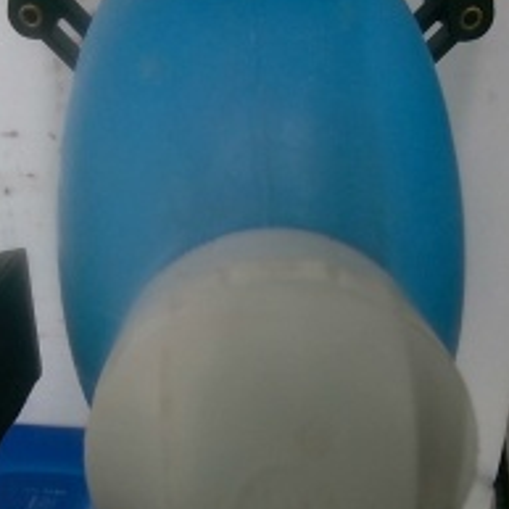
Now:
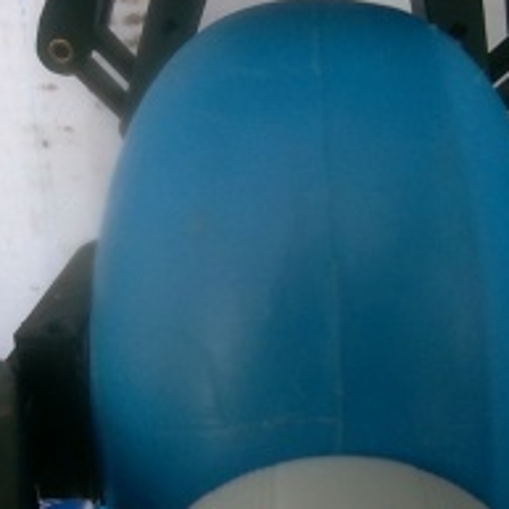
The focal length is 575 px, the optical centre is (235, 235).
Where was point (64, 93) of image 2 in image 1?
[27, 138]
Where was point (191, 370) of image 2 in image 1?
moved
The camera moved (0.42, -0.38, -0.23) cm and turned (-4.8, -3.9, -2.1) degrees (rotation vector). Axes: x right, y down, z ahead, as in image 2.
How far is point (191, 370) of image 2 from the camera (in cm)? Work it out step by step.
Match in image 1: it moved, so can't triangulate
Estimated depth ≈ 6.4 cm
